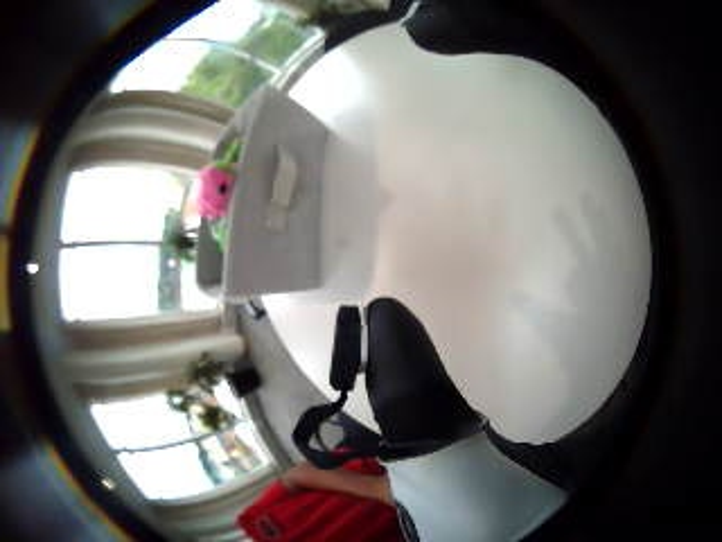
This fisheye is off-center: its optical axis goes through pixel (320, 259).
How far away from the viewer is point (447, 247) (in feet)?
0.539

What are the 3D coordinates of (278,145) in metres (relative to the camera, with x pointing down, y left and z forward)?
(-0.157, 0.058, 0.211)

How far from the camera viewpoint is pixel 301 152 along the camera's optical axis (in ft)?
0.802

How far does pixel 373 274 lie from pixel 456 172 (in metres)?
0.162

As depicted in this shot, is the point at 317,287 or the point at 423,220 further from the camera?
the point at 317,287

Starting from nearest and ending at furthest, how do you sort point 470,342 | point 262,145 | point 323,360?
point 470,342 < point 262,145 < point 323,360

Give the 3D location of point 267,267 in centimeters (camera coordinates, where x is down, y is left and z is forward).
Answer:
(1.0, 6.5, 20.9)

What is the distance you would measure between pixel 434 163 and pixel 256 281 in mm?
256

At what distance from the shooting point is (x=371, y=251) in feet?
0.737

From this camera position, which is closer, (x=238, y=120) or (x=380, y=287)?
(x=380, y=287)

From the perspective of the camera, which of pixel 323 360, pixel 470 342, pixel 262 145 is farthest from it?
pixel 323 360

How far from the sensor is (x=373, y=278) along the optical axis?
222 mm

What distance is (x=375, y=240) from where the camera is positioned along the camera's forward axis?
0.221 m

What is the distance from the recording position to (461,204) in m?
0.153

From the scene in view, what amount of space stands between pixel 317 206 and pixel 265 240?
10.8 centimetres

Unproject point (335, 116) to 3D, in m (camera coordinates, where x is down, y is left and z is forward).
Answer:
(-0.268, -0.027, 0.268)

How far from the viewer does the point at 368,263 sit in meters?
0.226

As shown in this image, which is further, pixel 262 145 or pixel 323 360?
pixel 323 360

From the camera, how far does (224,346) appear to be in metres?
2.021

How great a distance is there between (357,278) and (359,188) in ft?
0.421

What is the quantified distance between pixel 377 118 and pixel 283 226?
0.223m

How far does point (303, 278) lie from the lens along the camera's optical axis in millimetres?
254

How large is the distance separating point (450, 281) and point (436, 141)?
0.171 metres
